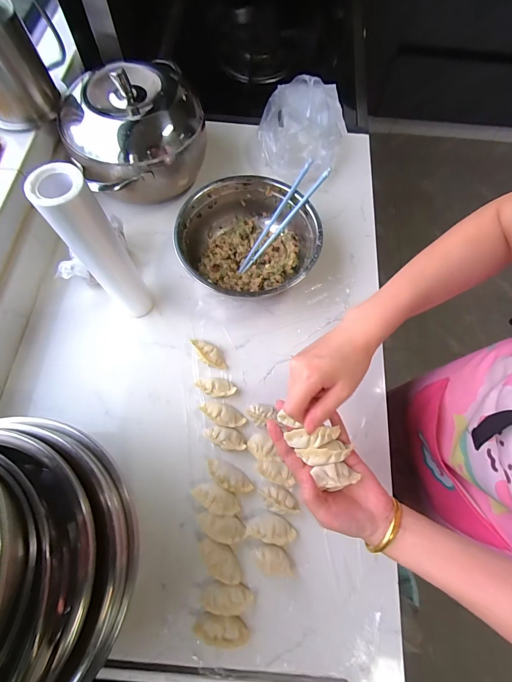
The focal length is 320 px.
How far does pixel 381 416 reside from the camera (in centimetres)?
49.5

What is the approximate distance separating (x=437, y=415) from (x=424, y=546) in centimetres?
31.4

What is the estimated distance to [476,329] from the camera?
4.588ft

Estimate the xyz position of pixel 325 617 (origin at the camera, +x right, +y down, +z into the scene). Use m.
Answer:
(0.089, 0.354, 0.407)

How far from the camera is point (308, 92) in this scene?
0.670m

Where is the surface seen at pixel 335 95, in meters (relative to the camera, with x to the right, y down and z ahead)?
(0.184, -0.573, 0.742)

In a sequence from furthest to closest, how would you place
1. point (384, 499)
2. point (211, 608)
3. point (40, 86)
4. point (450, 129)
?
1. point (450, 129)
2. point (40, 86)
3. point (211, 608)
4. point (384, 499)

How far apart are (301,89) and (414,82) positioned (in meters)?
1.448

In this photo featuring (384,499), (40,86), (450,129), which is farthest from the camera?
(450,129)

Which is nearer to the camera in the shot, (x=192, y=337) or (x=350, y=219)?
(x=192, y=337)

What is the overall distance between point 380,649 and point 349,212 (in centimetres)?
67.1

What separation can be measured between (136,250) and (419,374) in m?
1.363

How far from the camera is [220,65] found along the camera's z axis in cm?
74.4

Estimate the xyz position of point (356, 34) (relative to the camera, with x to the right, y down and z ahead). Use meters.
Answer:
(0.478, -1.468, 1.522)

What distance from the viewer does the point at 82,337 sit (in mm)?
512

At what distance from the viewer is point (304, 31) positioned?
56.68 inches

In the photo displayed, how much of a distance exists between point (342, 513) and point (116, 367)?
15.16 inches

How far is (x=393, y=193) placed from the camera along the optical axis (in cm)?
183.0

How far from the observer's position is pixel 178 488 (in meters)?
0.459

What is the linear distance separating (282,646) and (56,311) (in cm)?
56.4

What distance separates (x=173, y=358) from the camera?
517mm

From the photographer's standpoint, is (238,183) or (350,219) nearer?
(238,183)

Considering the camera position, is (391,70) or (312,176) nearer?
(312,176)
